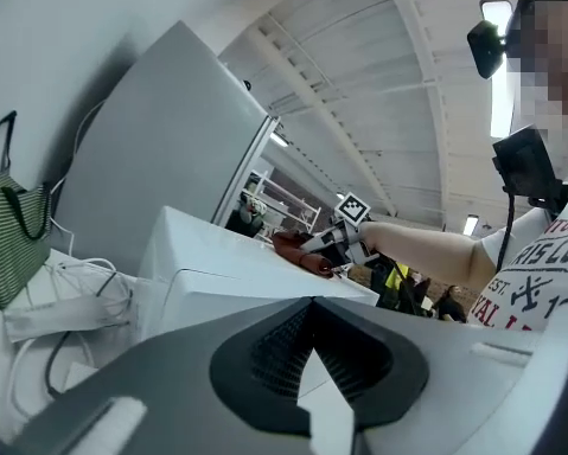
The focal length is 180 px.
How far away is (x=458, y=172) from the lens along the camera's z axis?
6.431 feet

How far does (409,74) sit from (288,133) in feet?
8.415

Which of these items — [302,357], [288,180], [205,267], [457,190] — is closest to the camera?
[302,357]

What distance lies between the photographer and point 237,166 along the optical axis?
69.1 cm

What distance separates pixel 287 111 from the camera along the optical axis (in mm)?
2769

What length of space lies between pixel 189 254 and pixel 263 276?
3.46 inches

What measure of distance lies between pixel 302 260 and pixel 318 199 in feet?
14.160

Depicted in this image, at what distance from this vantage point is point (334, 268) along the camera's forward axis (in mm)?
438

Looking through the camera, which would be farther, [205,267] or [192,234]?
[192,234]

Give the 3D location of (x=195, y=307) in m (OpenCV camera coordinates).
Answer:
(-0.065, 0.058, 0.121)

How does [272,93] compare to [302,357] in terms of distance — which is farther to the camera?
[272,93]

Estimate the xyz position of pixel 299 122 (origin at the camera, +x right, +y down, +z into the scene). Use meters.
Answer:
(0.241, -1.888, 2.897)

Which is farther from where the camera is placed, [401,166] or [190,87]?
[401,166]

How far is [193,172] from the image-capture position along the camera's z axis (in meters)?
0.571

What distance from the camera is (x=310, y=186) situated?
4411mm

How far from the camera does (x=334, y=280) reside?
1.213 feet

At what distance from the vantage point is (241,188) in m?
0.717

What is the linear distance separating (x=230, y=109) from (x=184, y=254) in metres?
0.621

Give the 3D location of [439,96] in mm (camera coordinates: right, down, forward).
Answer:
(1409, -1212, 1027)

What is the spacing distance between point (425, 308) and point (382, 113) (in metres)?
2.356

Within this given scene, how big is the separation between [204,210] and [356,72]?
2147mm

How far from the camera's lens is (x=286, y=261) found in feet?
1.252

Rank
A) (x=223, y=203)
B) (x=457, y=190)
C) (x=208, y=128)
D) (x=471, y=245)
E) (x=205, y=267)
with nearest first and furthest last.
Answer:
1. (x=205, y=267)
2. (x=471, y=245)
3. (x=208, y=128)
4. (x=223, y=203)
5. (x=457, y=190)
